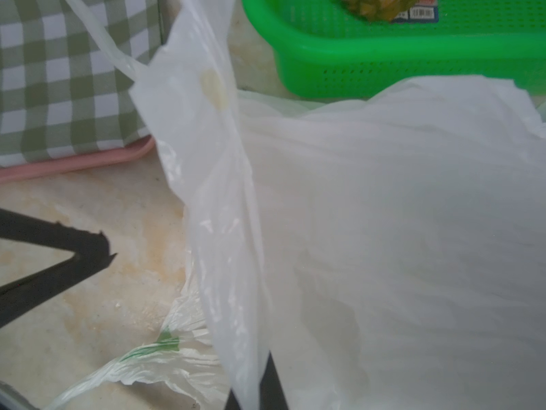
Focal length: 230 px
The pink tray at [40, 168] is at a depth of 21.0 centimeters.
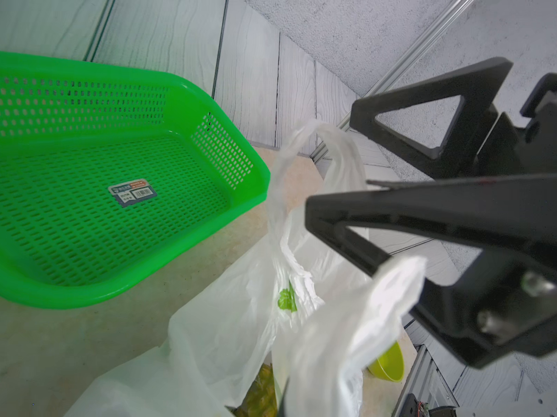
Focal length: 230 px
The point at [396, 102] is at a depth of 12.1 centimeters.
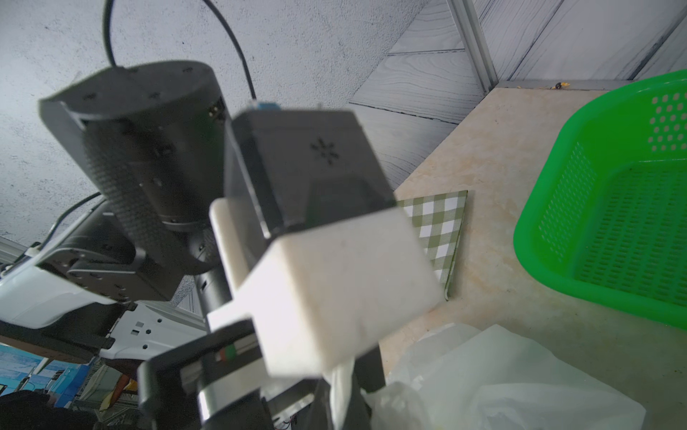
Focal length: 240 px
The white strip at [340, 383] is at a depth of 6.4 centimeters.
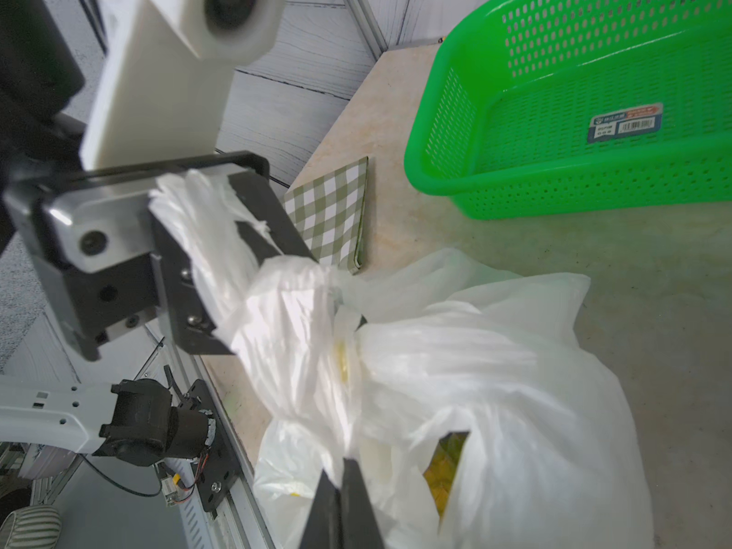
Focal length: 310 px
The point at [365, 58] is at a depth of 71.0 centimeters.
